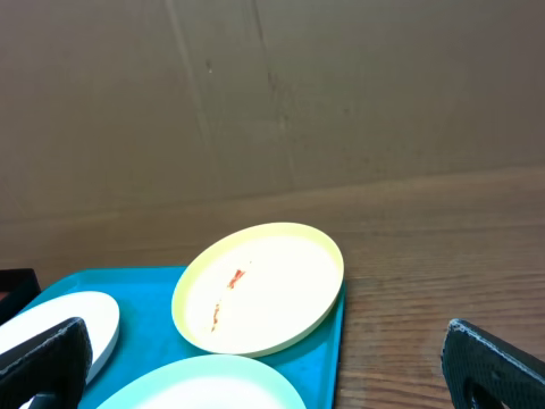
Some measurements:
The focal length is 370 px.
Ranking the point at (267, 392) and the point at (63, 273) by depth, the farther comes out as the point at (63, 273).
From the point at (63, 273) to the point at (543, 99) it is 74.2 cm.
In the comparison between the point at (291, 74) and the point at (105, 148), the closer to the camera is the point at (291, 74).
The distance from the camera to the point at (7, 93) is 71.9 cm.
In this image, the depth of the point at (363, 25) is roughly 50.9 cm.
distance from the point at (291, 74) to the point at (363, 25) is roughly 12.3 cm
The z-distance from the camera to the point at (543, 99) is 49.7 cm.
